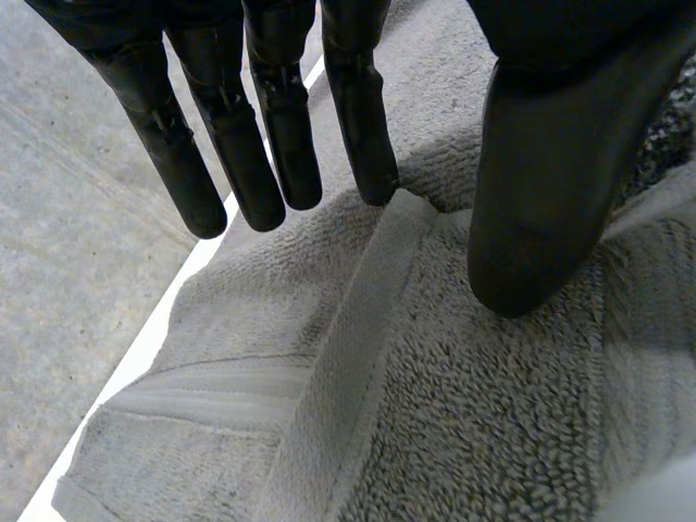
Which one's further back, the spot at (113, 119) or the spot at (8, 253)? Reply in plain English.
the spot at (113, 119)

Check: the spot at (71, 138) nearer than 70 centimetres to camera?
Yes.

From the viewpoint of this shot, is the spot at (176, 231) under 41 centimetres away?
No.

Please tell me the depth of the spot at (145, 224) as seen from the camera. A rough figure will do. Reply in plain English.
About 51 centimetres from the camera.

Give me the range from the camera to the spot at (147, 274). A rough figure will do. Reply in plain English.
I'd say 50 centimetres.

What's the camera's distance to the spot at (173, 259)? A rough figure will do. Reply in plain English.
Maybe 53 centimetres.

